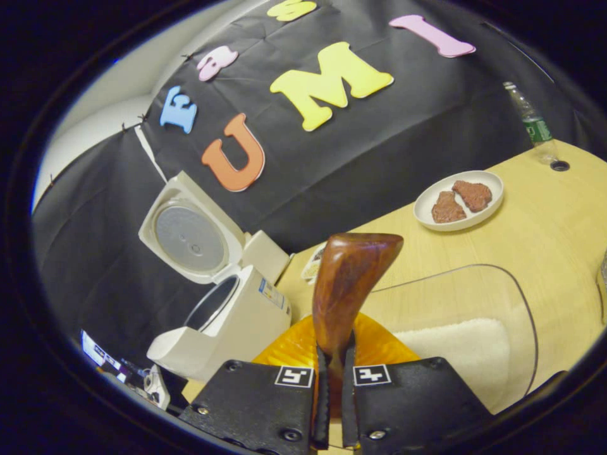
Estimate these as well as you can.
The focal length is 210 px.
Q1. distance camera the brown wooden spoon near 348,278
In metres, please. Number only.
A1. 0.073

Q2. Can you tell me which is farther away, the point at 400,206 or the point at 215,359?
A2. point at 400,206

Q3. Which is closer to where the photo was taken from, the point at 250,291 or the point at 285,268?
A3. point at 250,291

